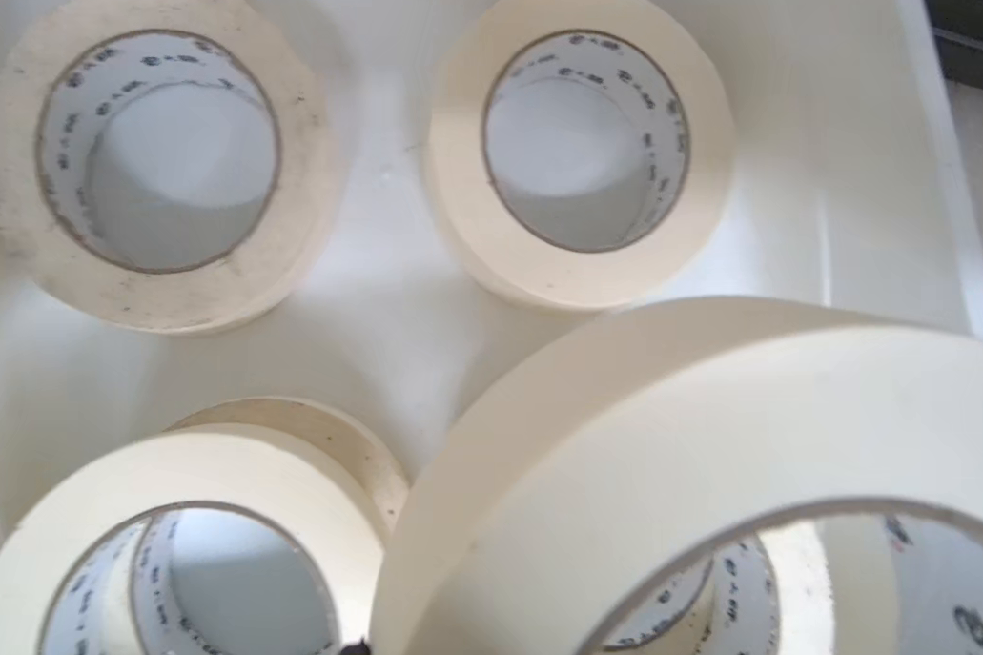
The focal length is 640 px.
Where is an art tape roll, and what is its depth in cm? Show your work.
Pixel: (574, 52)
Opposite edges: (431, 127), (732, 166)
Size in the image = √((732 - 431)² + (166 - 127)²) = 304 px
True size ≈ 11.5 cm
Depth = focal length · true size / size in the image = 640 · 11.5 / 304 = 24.2 cm
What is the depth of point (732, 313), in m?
0.08
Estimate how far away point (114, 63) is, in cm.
23.3
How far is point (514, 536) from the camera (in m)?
0.07
